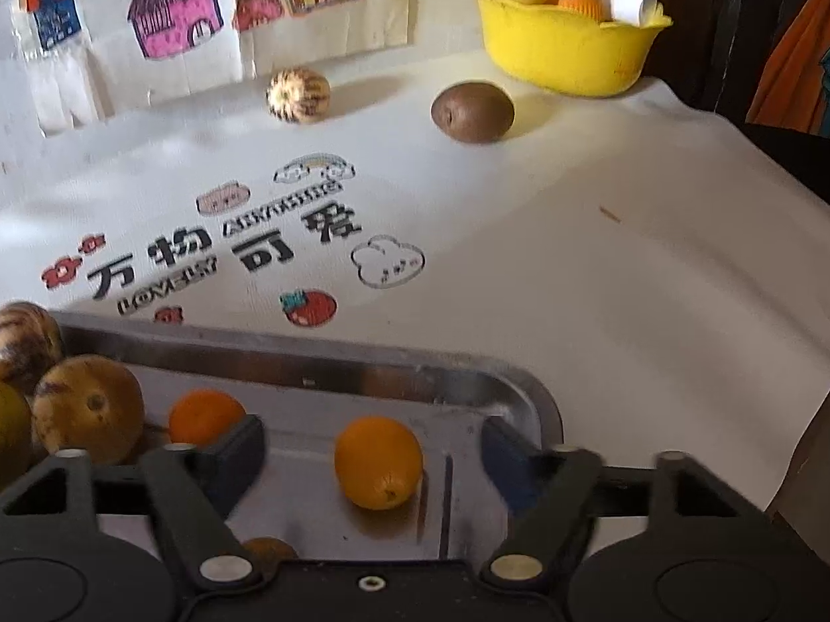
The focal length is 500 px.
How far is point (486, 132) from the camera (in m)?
0.350
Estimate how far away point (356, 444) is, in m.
0.173
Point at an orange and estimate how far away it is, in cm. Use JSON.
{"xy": [375, 452], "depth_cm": 17.0}
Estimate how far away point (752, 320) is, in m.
0.232
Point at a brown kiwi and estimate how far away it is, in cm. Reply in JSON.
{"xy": [474, 111], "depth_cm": 34.1}
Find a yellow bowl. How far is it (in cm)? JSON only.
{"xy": [549, 46], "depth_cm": 37.9}
